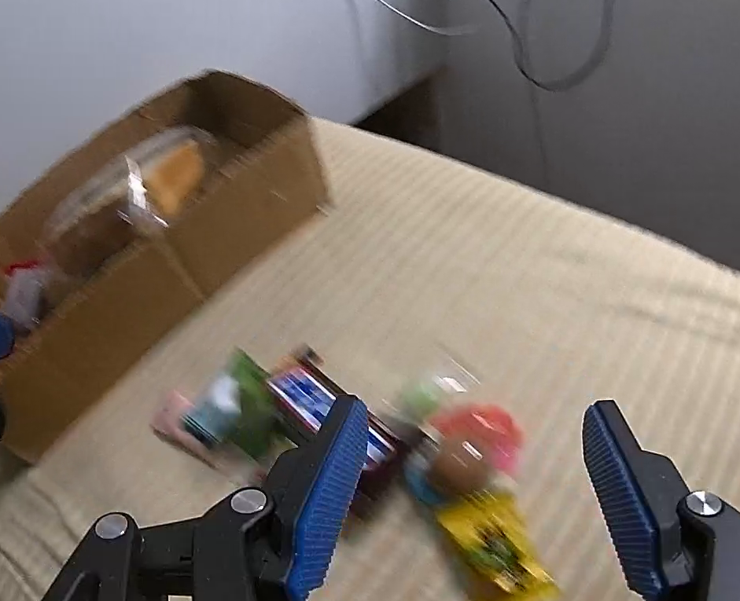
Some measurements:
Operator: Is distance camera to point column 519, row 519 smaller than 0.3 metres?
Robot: yes
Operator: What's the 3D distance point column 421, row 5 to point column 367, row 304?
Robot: 511 millimetres
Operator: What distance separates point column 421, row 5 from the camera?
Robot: 561 millimetres
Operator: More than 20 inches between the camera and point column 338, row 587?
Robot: no
